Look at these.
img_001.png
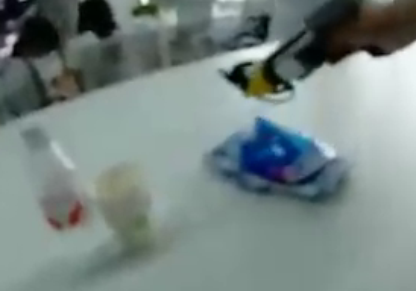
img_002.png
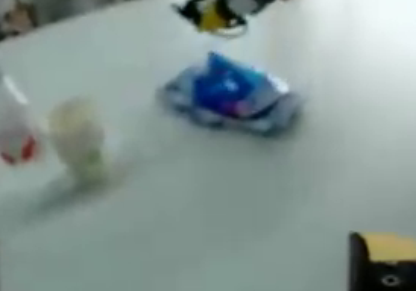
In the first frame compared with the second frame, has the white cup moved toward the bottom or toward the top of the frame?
Toward the bottom
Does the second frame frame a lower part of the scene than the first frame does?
Yes
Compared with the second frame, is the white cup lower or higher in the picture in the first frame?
Lower
